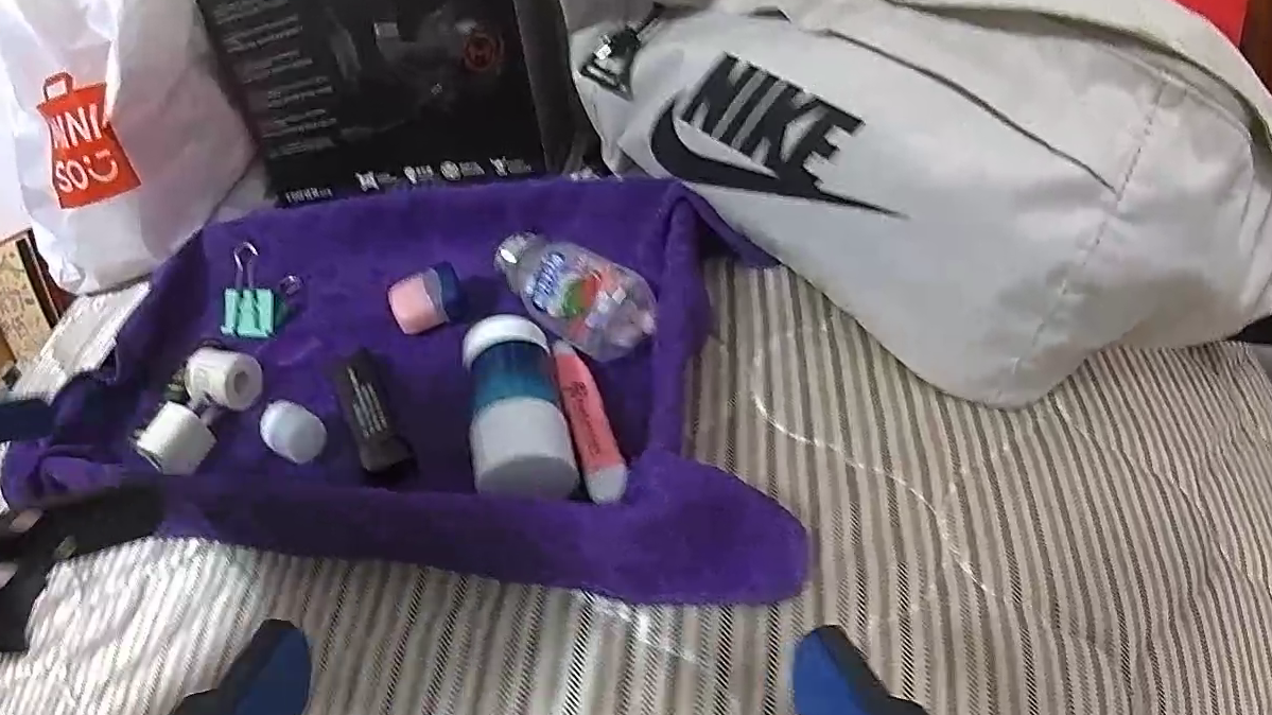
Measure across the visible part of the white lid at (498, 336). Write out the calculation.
True span ≈ 3.2 cm
Opposite edges: (462, 345), (539, 327)
Apparent span = √((539 − 462)² + (345 − 327)²) = 79 px
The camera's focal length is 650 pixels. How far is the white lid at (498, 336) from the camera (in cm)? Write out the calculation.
Depth = focal length × true span ÷ apparent span = 650 × 3.2 ÷ 79 = 26.3 cm
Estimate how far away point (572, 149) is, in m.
0.421
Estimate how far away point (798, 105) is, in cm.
22.5
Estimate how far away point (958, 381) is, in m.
0.236
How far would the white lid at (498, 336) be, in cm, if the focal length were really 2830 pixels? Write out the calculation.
Depth = focal length × true span ÷ apparent span = 2830 × 3.2 ÷ 79 = 114.6 cm
